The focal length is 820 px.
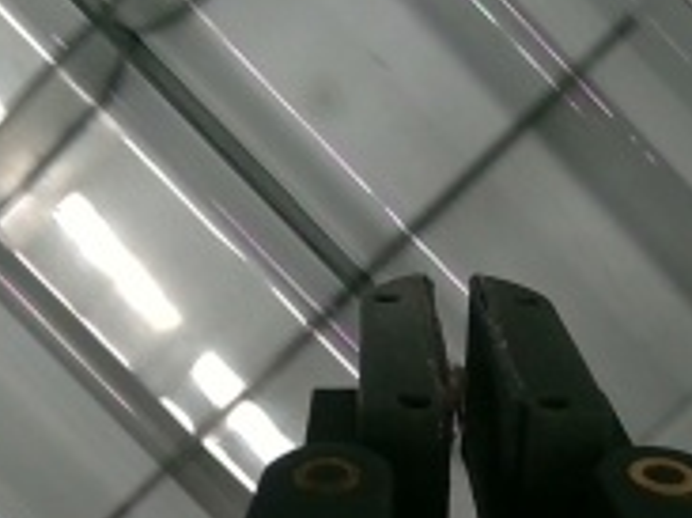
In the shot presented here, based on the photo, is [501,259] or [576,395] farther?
[501,259]

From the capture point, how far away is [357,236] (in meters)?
0.15

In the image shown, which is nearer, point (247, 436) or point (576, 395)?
point (576, 395)

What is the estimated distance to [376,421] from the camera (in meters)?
0.07

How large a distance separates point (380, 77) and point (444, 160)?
19mm

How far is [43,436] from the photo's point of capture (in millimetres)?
164

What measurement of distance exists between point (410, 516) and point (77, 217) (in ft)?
0.35

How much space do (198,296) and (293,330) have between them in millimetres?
19

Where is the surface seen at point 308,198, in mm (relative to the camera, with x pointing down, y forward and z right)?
(-11, 155, -7)

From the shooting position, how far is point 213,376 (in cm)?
16.0

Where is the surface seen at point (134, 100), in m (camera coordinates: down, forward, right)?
(-0.029, 0.157, -0.039)

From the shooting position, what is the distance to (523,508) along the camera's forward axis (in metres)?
0.07

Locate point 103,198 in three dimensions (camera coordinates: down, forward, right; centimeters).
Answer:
(-1.1, 16.0, -4.6)

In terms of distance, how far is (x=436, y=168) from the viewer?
0.501ft

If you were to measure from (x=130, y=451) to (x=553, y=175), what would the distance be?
98mm

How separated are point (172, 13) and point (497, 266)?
76 mm

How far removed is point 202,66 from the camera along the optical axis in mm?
156

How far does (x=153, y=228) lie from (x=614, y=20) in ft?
0.30

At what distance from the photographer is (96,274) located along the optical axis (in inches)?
6.33

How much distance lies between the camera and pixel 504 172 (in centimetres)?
15.2
